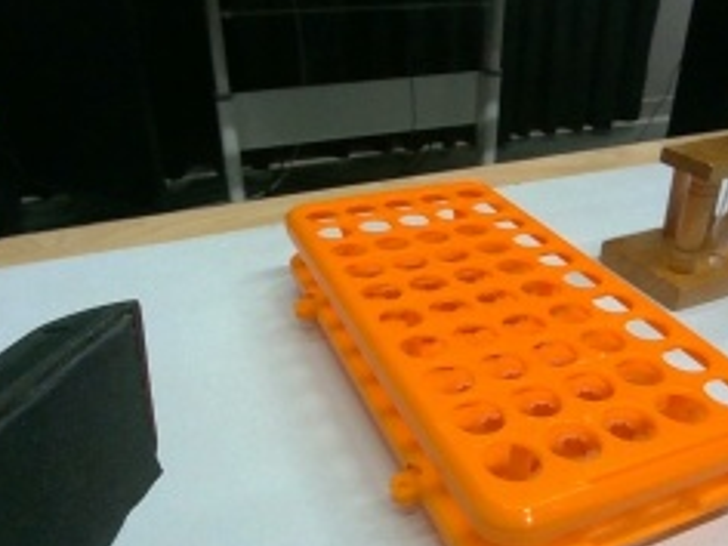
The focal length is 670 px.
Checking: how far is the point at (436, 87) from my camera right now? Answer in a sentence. The depth is 192.7 cm.
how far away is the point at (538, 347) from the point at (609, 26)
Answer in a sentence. It comes to 265.1 cm.
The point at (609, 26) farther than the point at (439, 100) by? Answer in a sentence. It's 61.1 cm farther away.
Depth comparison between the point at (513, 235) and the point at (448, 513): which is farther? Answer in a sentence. That's the point at (513, 235).
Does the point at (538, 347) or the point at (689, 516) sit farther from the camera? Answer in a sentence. The farther one is the point at (538, 347).
